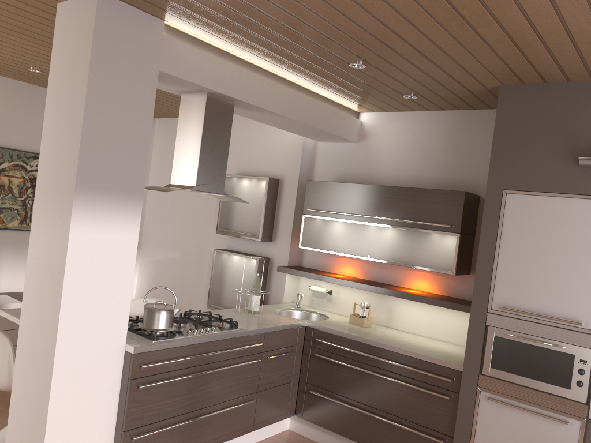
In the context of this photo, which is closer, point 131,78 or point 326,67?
point 131,78

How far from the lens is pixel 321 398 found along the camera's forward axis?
391 centimetres

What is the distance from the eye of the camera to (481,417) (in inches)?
124

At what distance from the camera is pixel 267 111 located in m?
3.60

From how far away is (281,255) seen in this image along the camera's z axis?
15.6ft

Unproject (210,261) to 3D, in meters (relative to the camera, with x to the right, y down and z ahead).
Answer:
(-0.88, 0.42, 5.35)

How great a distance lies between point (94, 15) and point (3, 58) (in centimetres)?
219

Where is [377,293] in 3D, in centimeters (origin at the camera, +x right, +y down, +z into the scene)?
(69, 61, 431)

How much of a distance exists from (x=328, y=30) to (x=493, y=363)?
2178 mm

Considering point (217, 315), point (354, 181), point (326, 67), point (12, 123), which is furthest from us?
point (12, 123)

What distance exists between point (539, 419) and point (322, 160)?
8.95 ft

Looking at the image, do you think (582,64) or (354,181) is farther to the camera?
(354,181)

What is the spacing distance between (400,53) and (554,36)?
2.59 ft

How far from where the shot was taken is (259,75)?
349 cm

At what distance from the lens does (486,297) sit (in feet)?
10.4

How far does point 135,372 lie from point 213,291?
225 centimetres

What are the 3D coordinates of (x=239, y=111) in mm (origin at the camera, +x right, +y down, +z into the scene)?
(-410, -802, 3733)

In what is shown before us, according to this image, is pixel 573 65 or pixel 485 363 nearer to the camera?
pixel 573 65

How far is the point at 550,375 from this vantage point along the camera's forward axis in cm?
293

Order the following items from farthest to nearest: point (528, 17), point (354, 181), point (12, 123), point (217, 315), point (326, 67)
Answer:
point (12, 123) > point (354, 181) > point (217, 315) > point (326, 67) > point (528, 17)

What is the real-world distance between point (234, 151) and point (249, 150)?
0.20m

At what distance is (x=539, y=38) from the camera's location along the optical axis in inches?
94.7

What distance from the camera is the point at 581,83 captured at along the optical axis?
2933 millimetres
